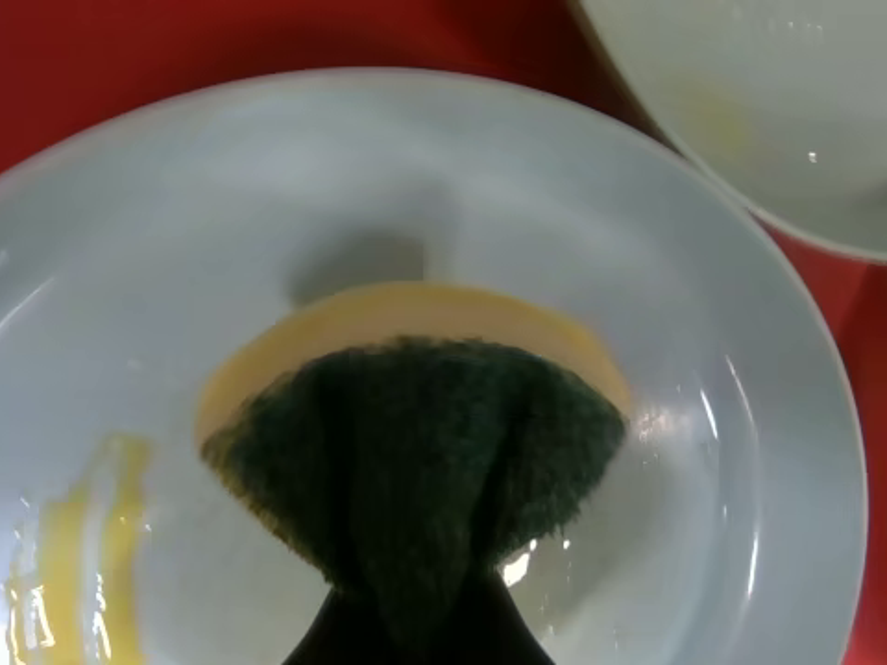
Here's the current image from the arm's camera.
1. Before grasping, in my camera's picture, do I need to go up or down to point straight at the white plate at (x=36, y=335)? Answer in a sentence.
Shift up, then it points at the white plate at (x=36, y=335).
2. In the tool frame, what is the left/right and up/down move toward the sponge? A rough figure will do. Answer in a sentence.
It needs 1 millimeter to the left and 22 millimeters up.
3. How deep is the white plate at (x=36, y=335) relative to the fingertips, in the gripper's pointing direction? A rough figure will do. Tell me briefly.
Looks like 16 millimeters.
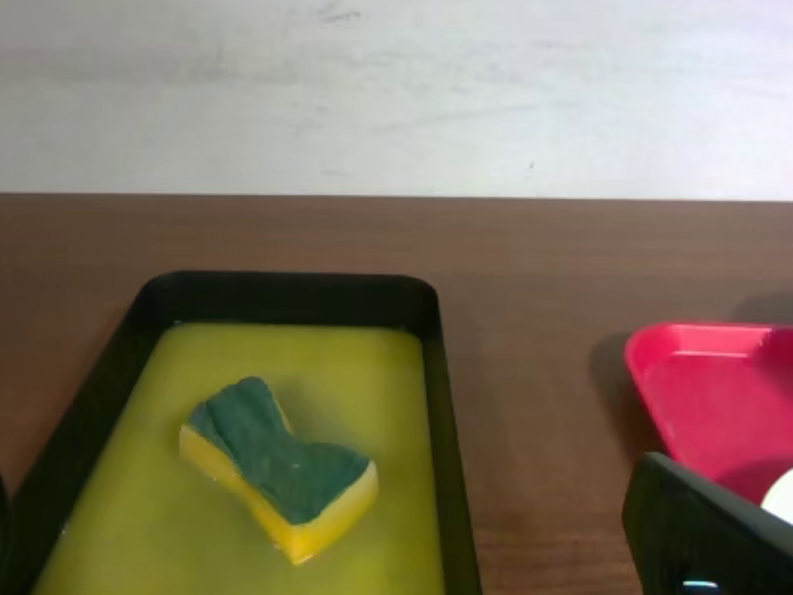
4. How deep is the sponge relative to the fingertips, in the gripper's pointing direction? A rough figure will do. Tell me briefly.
Looks like 137 millimeters.
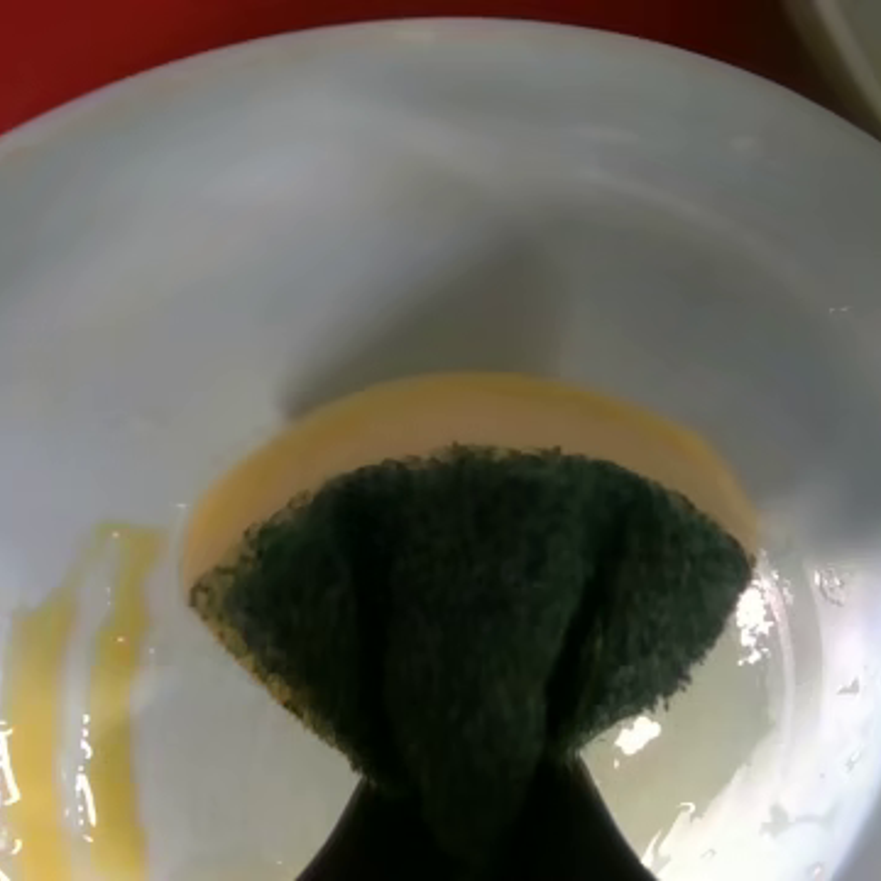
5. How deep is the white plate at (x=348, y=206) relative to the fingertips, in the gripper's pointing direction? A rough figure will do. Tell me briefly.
Looks like 28 millimeters.
